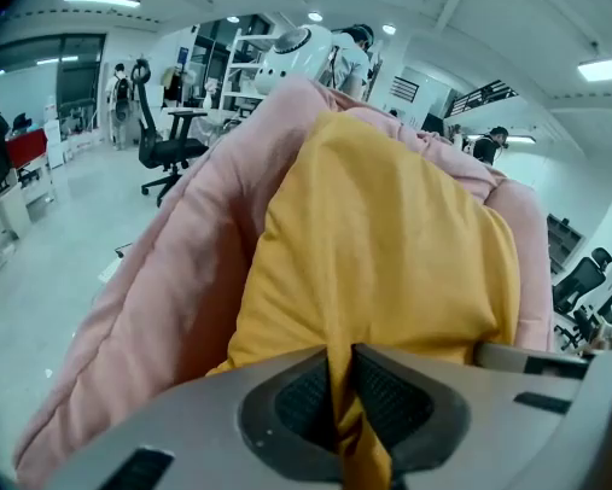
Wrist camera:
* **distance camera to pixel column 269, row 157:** 24.8cm
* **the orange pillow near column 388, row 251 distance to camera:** 12.3cm
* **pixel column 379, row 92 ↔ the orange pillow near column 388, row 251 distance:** 287.4cm
